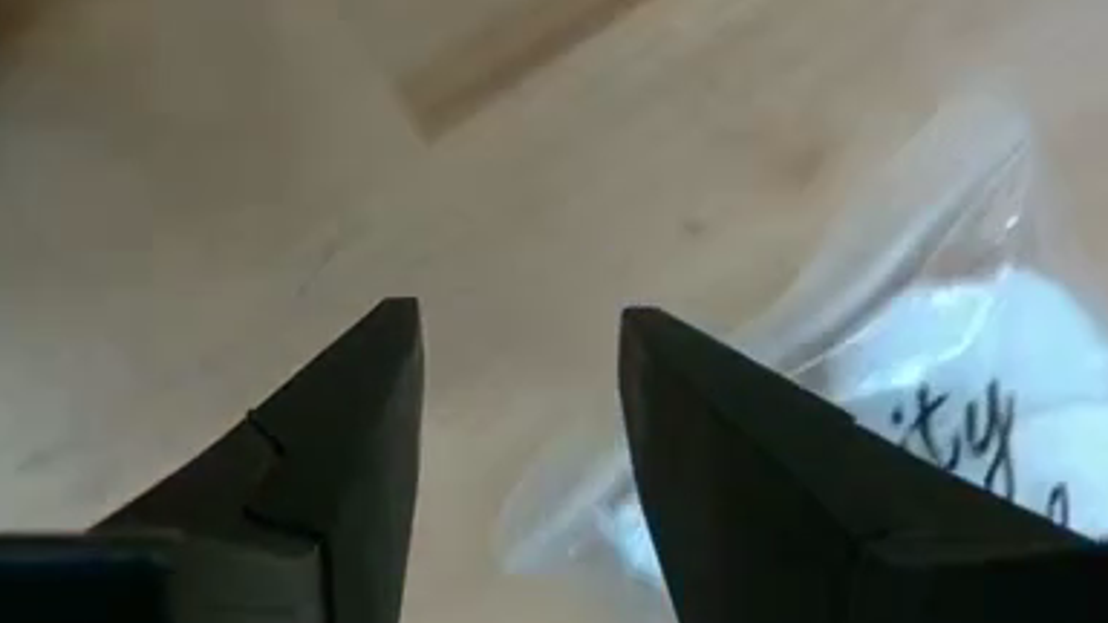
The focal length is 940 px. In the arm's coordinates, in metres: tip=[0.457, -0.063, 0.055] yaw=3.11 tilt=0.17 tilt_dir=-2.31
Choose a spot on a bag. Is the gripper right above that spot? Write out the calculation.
Bag: at (979, 385)
Spot straight below the gripper: (479, 253)
Offset right in the image ~ 0.082 m
Offset up in the image ~ -0.024 m
Image right, in the arm's axes = (cos(yaw), sin(yaw)) = (cos(3.11), sin(3.11)) = (-1.000, 0.032)
Image up, in the arm's axes = (-sin(yaw), cos(yaw)) = (-0.032, -1.000)
Move = offset right * image right + offset up * image up = 0.082 * (-1.000, 0.032) + (-0.024) * (-0.032, -1.000) = (-0.081, 0.027) m
New position = tip + move = (0.457, -0.063) + (-0.081, 0.027) = (0.376, -0.036) m
Length of the move = sqrt((-0.081)**2 + 0.027**2) = 0.085 m
Lined up (within 0.02 m)? 0.085 >= 0.02, so no
